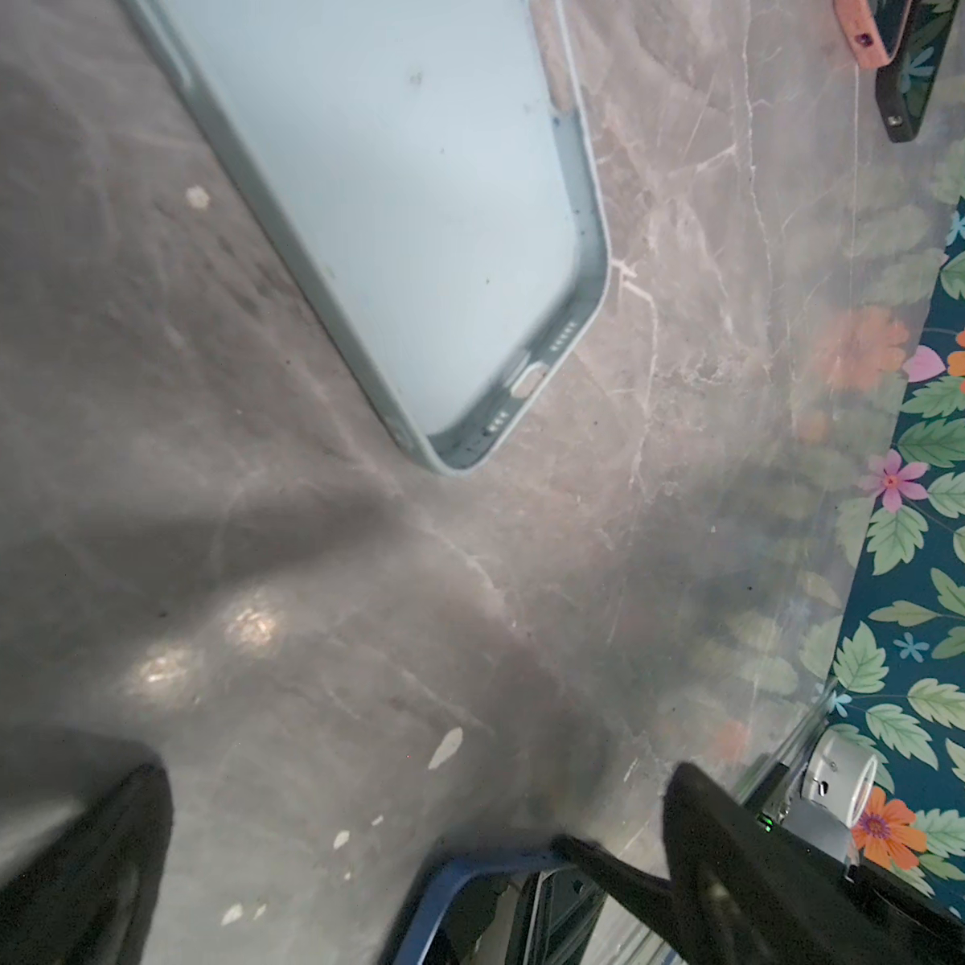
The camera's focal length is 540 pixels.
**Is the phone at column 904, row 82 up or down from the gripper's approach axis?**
Up.

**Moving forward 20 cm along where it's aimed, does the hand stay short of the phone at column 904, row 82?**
Yes.

